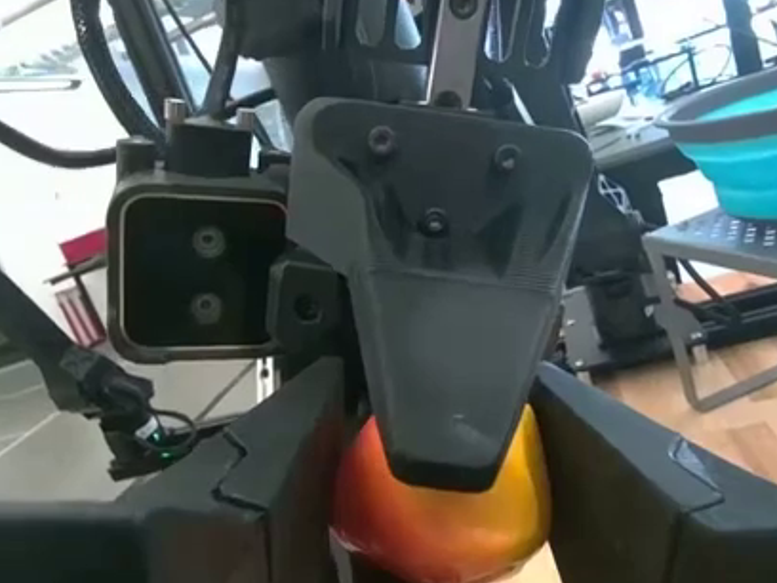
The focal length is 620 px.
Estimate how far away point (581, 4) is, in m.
0.138
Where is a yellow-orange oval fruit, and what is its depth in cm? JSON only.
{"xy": [452, 540], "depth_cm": 8.2}
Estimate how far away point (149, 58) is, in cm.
60.0
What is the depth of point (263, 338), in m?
0.176
